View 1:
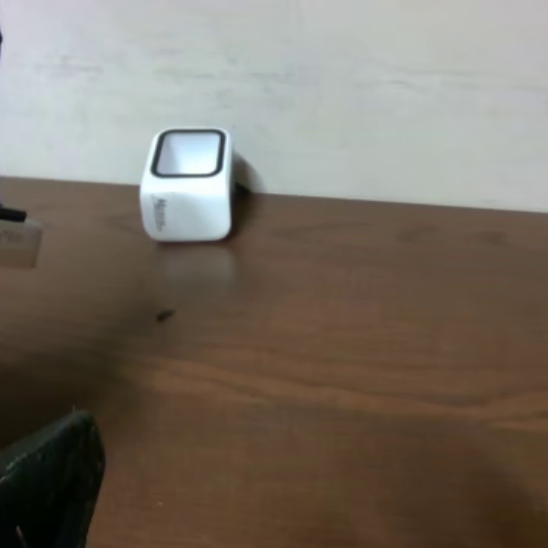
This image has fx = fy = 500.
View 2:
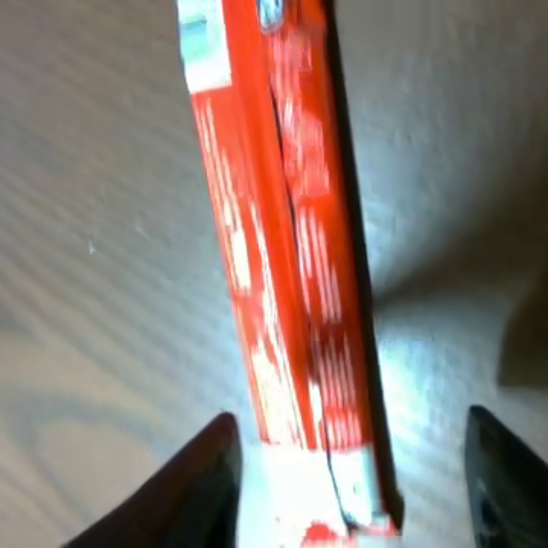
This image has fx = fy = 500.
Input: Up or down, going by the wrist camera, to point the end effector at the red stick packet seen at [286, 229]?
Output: Up
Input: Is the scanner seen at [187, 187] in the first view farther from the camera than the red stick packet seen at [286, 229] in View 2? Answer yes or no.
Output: Yes
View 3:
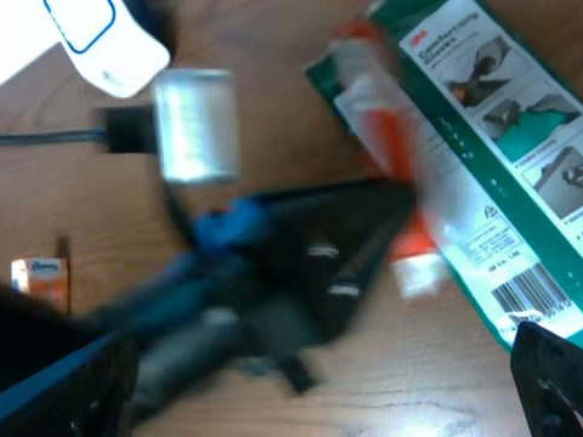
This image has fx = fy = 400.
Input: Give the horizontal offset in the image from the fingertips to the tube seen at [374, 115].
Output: Right 46 mm
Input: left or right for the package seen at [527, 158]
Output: Right
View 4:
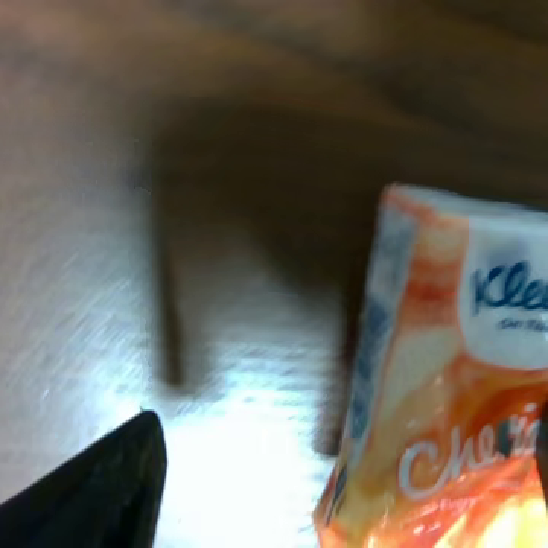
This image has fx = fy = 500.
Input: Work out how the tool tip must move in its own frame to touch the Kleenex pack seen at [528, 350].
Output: Right 34 mm / up 21 mm / forward 3 mm
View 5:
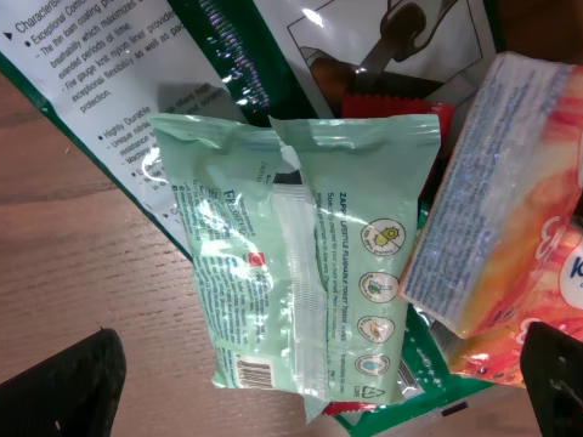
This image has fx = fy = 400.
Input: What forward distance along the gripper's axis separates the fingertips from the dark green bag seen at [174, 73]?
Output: 52 mm
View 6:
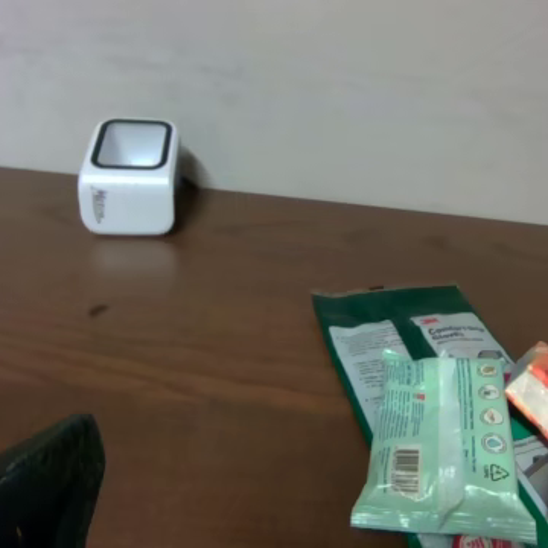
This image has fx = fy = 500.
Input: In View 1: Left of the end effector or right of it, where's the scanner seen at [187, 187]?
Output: Left
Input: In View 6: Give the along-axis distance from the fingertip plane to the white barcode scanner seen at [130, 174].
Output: 395 mm
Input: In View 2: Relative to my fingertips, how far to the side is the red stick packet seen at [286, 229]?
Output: Left 11 mm
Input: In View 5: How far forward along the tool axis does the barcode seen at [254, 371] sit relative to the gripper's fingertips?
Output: 45 mm
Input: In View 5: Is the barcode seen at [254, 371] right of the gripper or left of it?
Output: Left
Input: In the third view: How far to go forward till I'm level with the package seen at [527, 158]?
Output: 186 mm
